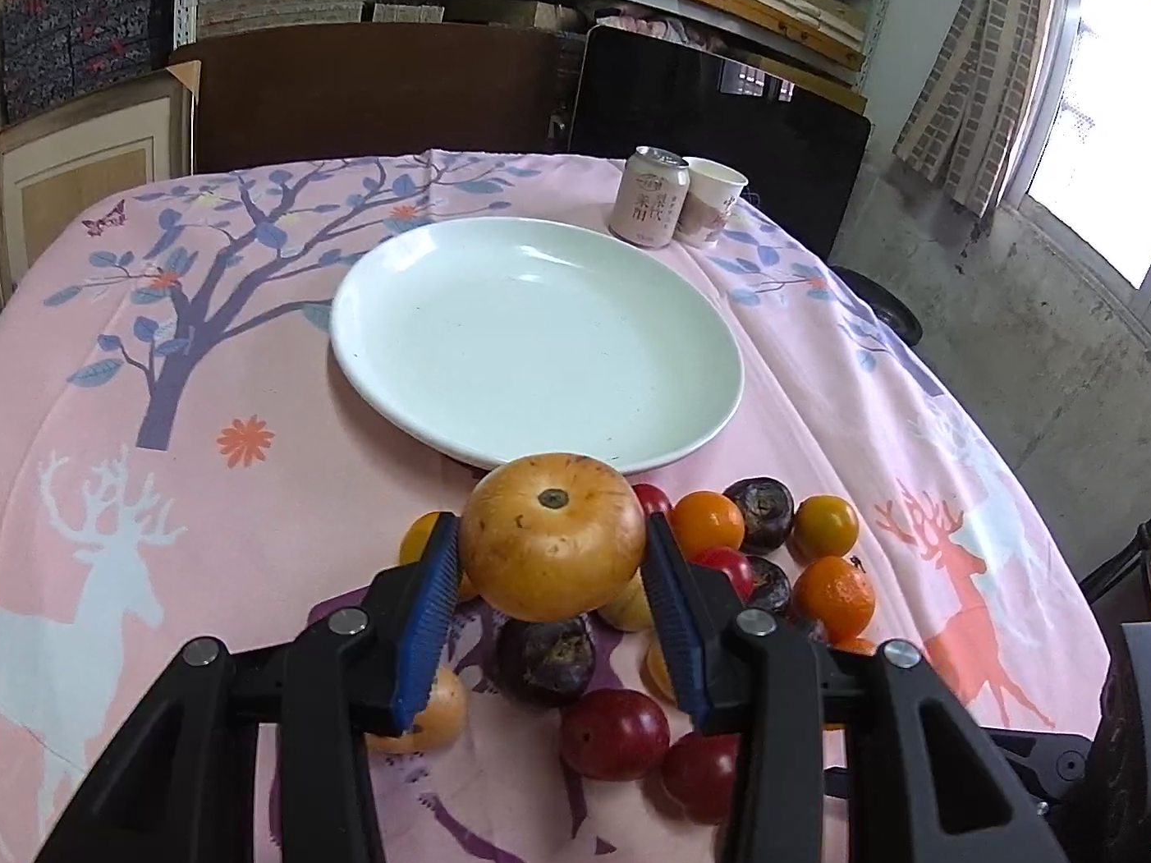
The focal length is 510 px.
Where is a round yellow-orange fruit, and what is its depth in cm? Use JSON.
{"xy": [550, 535], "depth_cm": 10.4}
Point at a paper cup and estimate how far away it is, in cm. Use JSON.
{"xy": [710, 200], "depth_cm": 46.4}
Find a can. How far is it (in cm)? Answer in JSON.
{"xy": [650, 196], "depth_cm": 44.2}
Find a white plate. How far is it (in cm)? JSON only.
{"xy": [538, 338], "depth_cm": 33.3}
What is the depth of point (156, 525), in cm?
18.6
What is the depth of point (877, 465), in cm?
30.2
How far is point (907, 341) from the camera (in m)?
1.164
